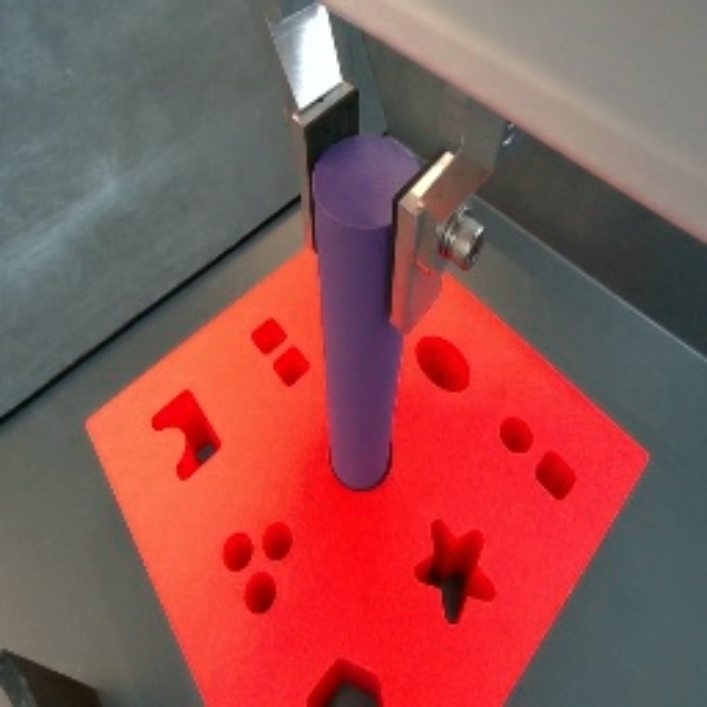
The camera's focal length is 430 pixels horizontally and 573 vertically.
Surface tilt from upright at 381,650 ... 89°
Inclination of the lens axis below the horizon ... 52°
